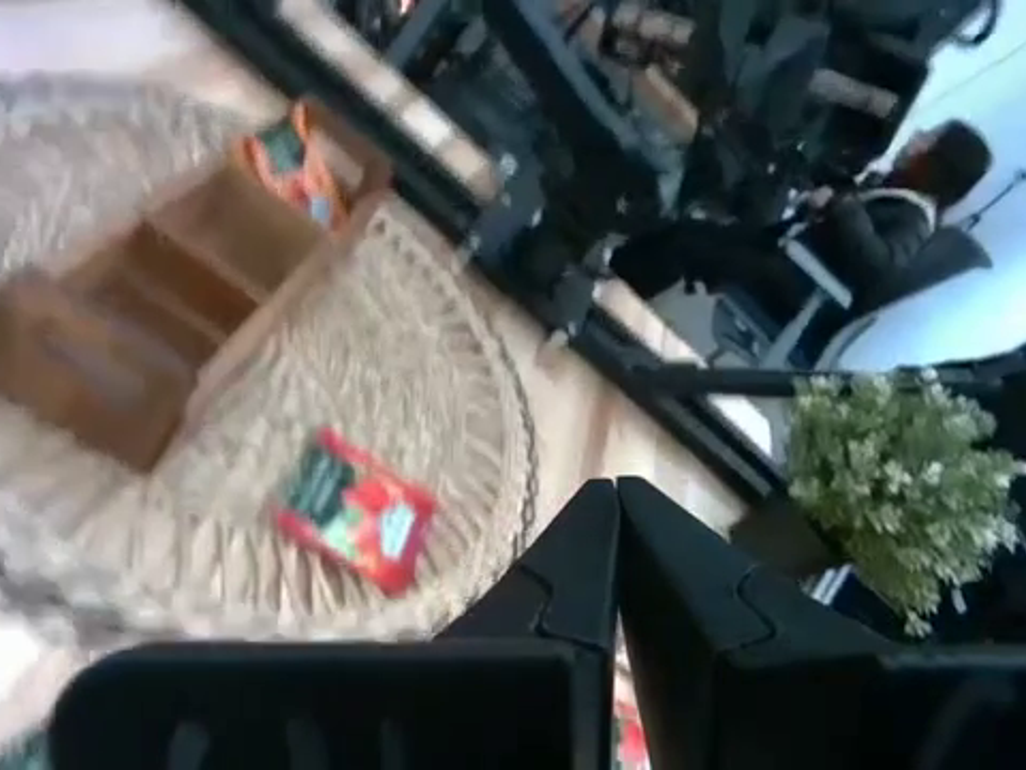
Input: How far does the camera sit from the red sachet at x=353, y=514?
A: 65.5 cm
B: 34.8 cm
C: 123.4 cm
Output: B: 34.8 cm
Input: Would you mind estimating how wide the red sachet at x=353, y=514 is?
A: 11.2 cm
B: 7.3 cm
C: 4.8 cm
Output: B: 7.3 cm
